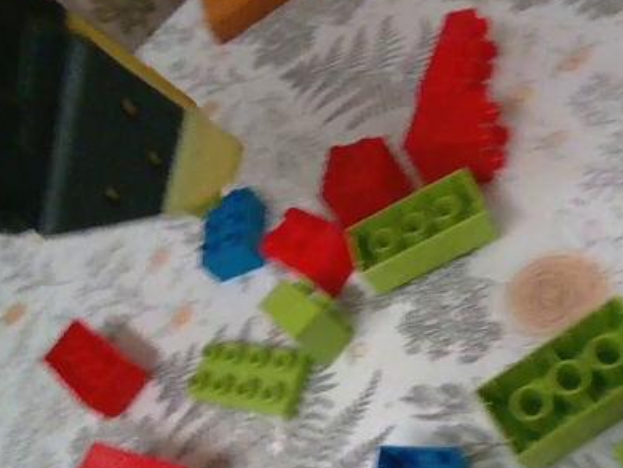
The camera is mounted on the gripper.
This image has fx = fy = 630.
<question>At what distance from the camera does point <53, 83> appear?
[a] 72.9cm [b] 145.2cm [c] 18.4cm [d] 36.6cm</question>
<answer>[c]</answer>
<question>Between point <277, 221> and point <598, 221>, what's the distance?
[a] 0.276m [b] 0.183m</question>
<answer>[b]</answer>
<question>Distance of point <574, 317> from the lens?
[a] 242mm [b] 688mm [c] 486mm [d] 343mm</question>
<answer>[a]</answer>
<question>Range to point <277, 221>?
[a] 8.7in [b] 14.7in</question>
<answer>[b]</answer>
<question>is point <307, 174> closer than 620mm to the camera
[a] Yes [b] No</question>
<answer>[a]</answer>
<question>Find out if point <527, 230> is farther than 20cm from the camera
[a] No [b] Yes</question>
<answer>[b]</answer>
